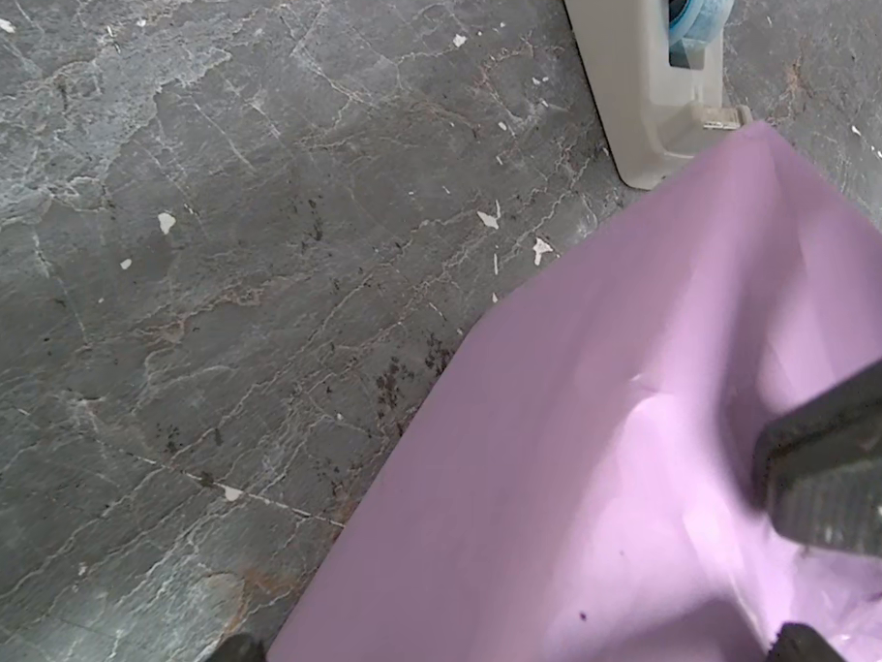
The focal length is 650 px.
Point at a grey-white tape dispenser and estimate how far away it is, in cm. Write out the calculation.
Position in the image: (656, 35)
Edge pixels: (580, 56), (731, 10)
Size in the image = √((731 - 580)² + (56 - 10)²) = 158 px
True size ≈ 6.7 cm
Depth = focal length · true size / size in the image = 650 · 6.7 / 158 = 27.6 cm
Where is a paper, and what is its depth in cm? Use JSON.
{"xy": [594, 457], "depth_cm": 9.5}
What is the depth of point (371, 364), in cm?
21.3
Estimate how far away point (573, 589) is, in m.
0.085
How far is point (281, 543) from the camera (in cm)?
18.6
